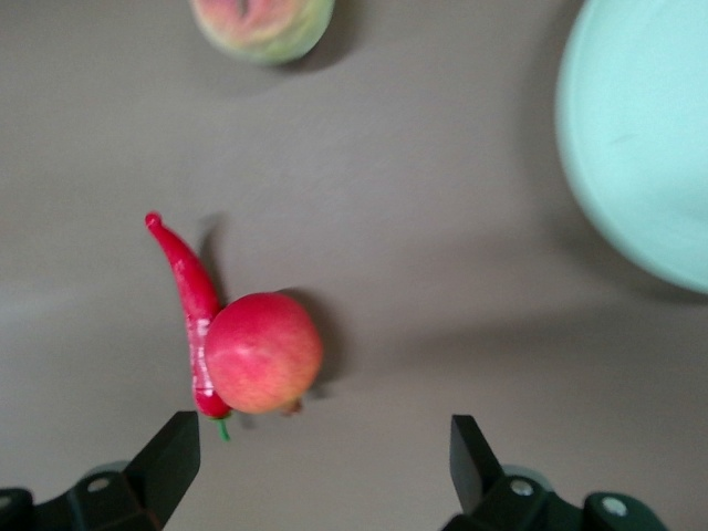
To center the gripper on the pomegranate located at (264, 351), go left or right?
Left
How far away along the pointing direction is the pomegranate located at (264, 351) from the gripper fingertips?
About 93 millimetres
